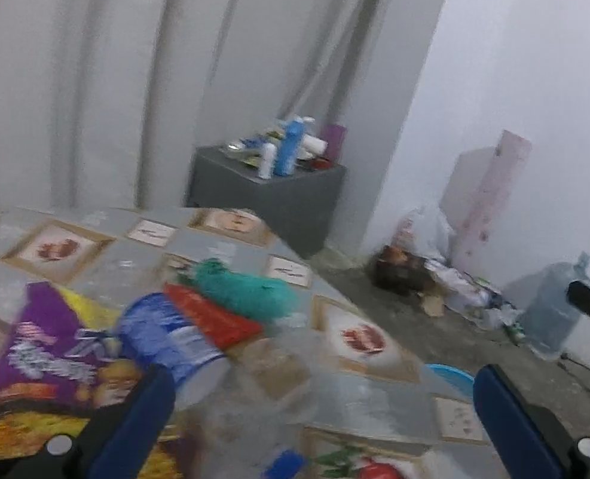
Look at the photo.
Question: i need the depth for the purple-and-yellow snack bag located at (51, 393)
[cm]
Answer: 22.1

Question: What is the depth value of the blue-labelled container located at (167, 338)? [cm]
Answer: 25.2

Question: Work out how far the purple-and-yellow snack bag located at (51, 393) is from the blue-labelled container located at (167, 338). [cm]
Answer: 11.2

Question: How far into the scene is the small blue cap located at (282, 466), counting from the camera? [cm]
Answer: 22.2

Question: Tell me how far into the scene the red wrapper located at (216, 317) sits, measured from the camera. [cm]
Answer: 36.9

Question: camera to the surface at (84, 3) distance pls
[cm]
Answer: 77.2

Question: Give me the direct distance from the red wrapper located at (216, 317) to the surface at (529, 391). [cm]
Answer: 124.5

